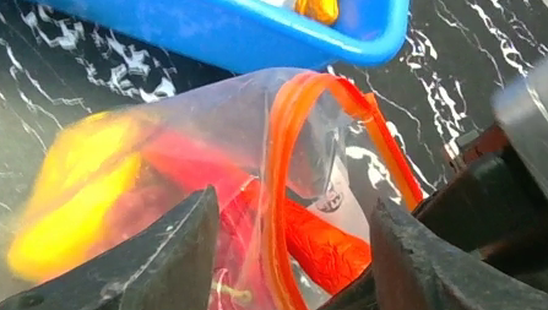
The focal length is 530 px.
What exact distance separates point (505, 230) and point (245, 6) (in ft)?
0.743

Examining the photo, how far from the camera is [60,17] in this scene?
410 mm

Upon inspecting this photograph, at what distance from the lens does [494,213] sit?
0.144 meters

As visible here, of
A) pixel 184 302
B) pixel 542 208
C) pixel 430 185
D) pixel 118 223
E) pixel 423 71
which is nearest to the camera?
pixel 184 302

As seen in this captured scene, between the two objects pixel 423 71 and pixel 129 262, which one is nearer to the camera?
pixel 129 262

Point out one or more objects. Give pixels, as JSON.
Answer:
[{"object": "zipper strip", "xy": [285, 194]}, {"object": "yellow fruit", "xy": [76, 200]}]

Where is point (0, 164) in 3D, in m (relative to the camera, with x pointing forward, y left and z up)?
(0.363, 0.183, -0.006)

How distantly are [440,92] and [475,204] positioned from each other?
410mm

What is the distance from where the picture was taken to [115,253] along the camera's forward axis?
0.329ft

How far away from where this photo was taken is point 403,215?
0.402ft

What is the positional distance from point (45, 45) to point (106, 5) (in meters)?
0.062

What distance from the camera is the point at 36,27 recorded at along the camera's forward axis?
400mm

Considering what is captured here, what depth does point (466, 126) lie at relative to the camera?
21.01 inches

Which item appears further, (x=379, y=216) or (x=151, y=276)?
(x=379, y=216)

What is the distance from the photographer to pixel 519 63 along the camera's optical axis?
0.597m

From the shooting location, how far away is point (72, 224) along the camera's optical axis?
0.303m

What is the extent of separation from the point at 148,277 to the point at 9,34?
36.5 cm

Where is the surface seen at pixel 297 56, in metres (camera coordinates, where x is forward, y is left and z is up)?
(0.386, -0.018, 0.072)
